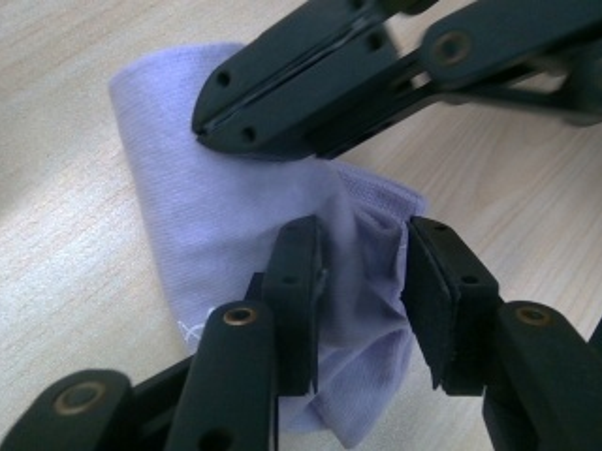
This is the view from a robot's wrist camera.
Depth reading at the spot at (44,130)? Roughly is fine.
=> 11 cm.
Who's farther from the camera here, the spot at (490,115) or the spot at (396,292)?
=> The spot at (490,115).
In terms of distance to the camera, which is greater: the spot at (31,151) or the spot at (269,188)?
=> The spot at (31,151).
